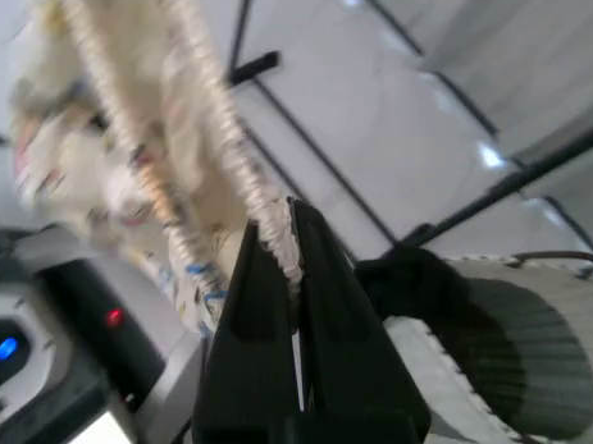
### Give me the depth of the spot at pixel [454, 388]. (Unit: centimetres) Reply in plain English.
Along the camera's viewing axis, the spot at pixel [454, 388] is 67.7 cm out.

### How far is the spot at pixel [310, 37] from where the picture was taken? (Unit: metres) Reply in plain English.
The z-distance from the camera to the spot at pixel [310, 37] is 1.452 m.

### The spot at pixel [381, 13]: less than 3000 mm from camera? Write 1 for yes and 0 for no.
1

